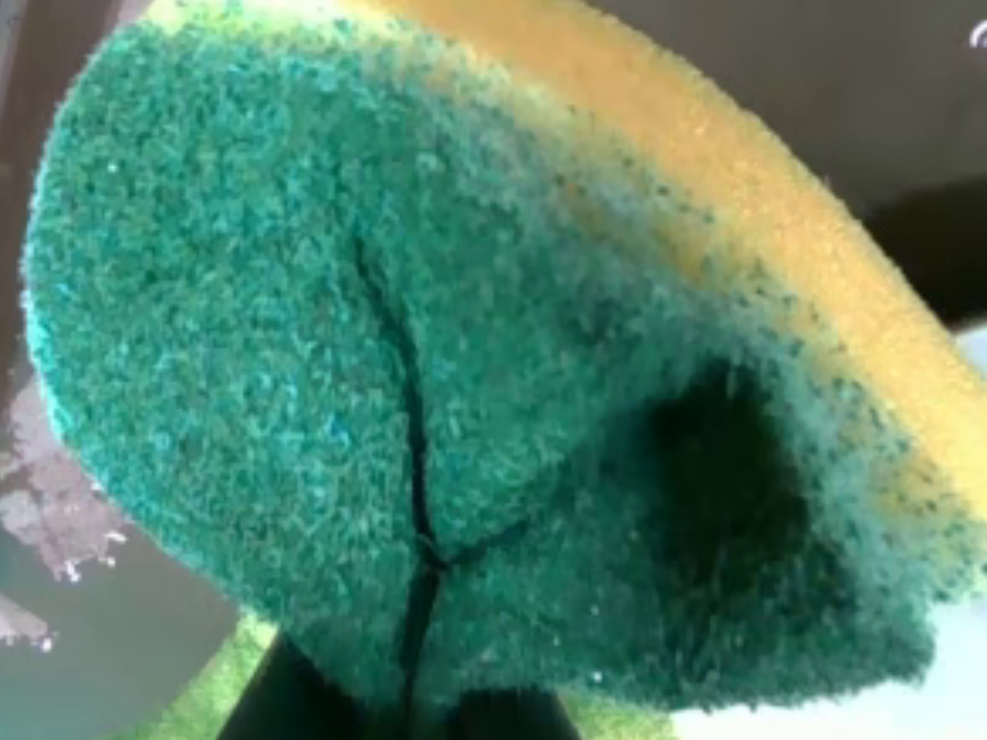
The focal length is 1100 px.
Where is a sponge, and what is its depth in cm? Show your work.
Location: (508, 380)
Opposite edges: (139, 25), (836, 694)
Size in pixels = √((836 − 139)² + (694 − 25)²) = 966 px
Real size ≈ 6.3 cm
Distance = focal length × real size / size in pixels = 1100 × 6.3 / 966 = 7.2 cm
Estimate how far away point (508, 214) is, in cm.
6.8
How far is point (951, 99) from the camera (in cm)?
17.9
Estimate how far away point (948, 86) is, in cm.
17.8
